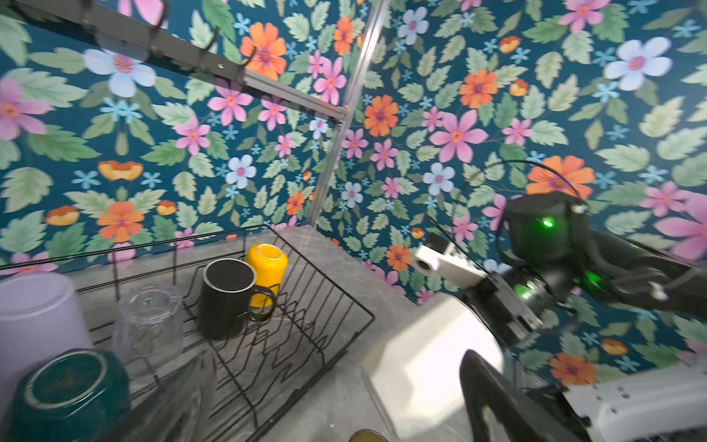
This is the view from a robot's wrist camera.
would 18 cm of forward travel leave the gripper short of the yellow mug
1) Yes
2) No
1
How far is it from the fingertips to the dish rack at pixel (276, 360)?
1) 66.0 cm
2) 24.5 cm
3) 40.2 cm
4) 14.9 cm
3
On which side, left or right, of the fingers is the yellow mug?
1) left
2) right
1
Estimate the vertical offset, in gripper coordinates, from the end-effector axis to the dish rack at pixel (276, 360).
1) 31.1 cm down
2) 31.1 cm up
1
